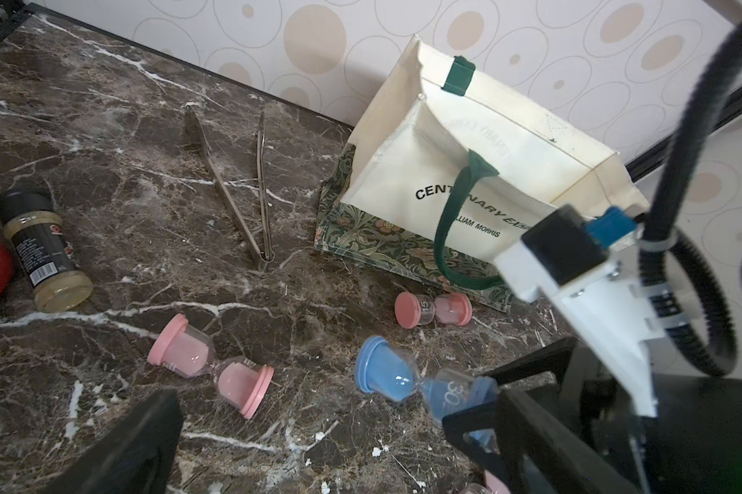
Moving the canvas bag near (448, 135) toward the spice jar near (24, 208): is that a move to the left or to the right in this view?
A. left
B. right

A

Work out the camera-relative left/right, up/down and forward/back move that takes the canvas bag near (448, 135) to the spot where the drooping green handle near (478, 170) is.
A. right 2.7cm, up 2.8cm, forward 0.4cm
B. right 2.7cm, down 2.8cm, forward 0.4cm
C. left 2.7cm, up 2.8cm, forward 0.4cm
D. left 2.7cm, down 2.8cm, forward 0.4cm

B

So in this shot, is the pink hourglass near (182, 350) right or left of the drooping green handle near (478, 170)?
A. right
B. left

B

Judging by the image, which way, down or up, should the pink hourglass near (182, 350) go to reach the drooping green handle near (478, 170)?
A. down
B. up

B

